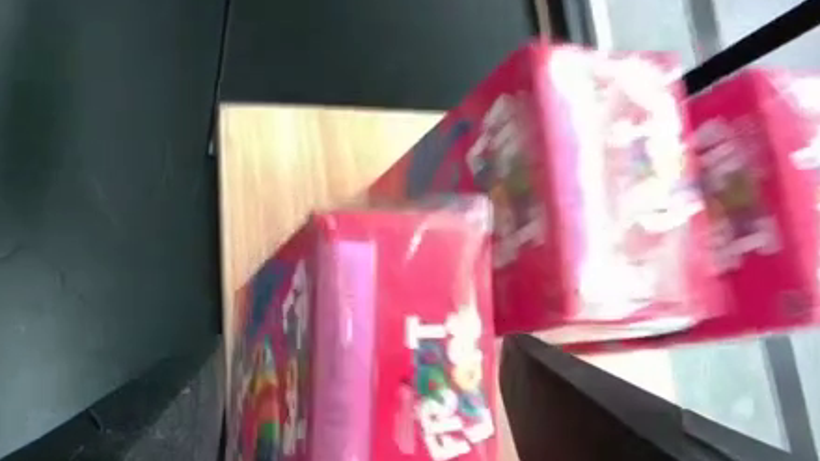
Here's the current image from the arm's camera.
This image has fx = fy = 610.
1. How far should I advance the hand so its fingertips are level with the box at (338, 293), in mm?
about 6 millimetres
